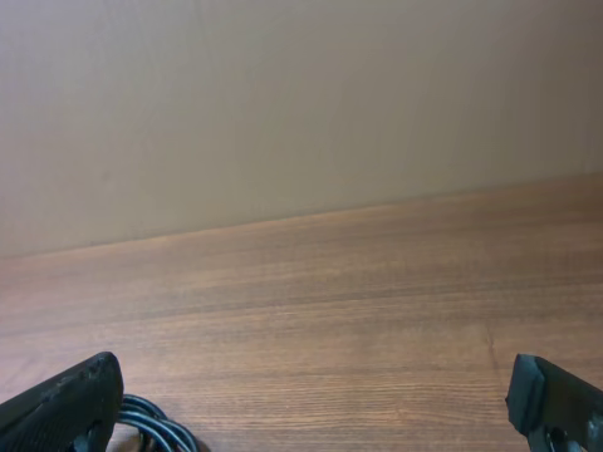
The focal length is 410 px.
* **farther-by the surface at (168, 265) vs the surface at (560, 26):** 120 millimeters
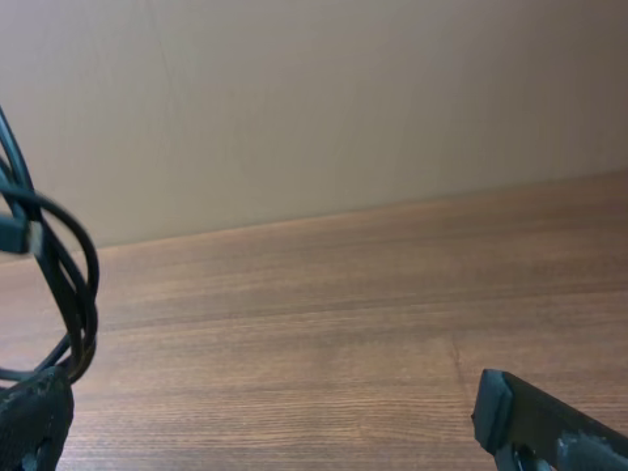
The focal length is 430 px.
* **farther-by the surface at (403, 203) vs the surface at (182, 404):** 279 millimeters
